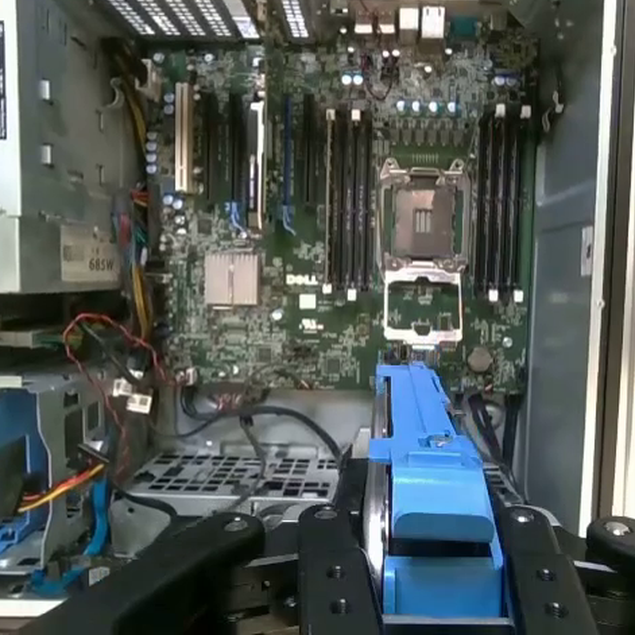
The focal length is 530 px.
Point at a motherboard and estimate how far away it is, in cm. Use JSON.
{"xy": [344, 217], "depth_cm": 44.2}
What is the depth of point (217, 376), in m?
0.454
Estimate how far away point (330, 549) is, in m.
0.090
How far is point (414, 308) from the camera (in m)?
0.450
